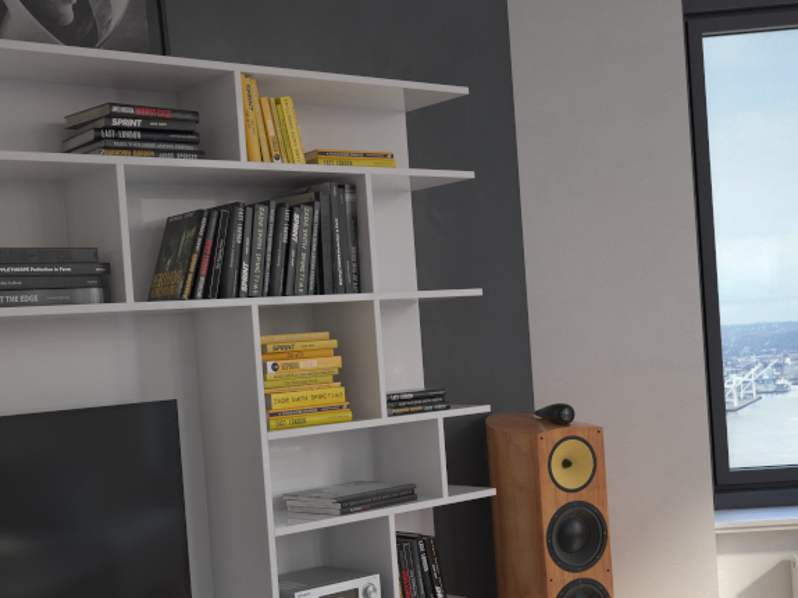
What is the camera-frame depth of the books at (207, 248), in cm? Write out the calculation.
Opposite edges: (215, 209), (196, 299)
Actual span across the view ≈ 24.1 cm
Span in the image = √((215 − 196)² + (299 − 209)²) = 92 px
Focal length ≈ 1230 px
Distance from the camera = focal length × actual span / span in the image = 1230 × 24.1 / 92 = 322.2 cm
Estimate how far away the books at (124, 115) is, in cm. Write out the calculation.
Opposite edges: (67, 115), (199, 114)
Actual span across the view ≈ 33.7 cm
Span in the image = √((199 − 67)² + (115 − 114)²) = 132 px
Distance from the camera = focal length × actual span / span in the image = 1230 × 33.7 / 132 = 314.0 cm
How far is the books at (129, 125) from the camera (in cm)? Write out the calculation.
Opposite edges: (82, 123), (197, 124)
Actual span across the view ≈ 29.1 cm
Span in the image = √((197 − 82)² + (124 − 123)²) = 115 px
Distance from the camera = focal length × actual span / span in the image = 1230 × 29.1 / 115 = 311.2 cm
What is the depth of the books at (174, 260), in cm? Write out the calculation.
Opposite edges: (189, 211), (167, 299)
Actual span across the view ≈ 23.4 cm
Span in the image = √((189 − 167)² + (299 − 211)²) = 91 px
Distance from the camera = focal length × actual span / span in the image = 1230 × 23.4 / 91 = 316.3 cm
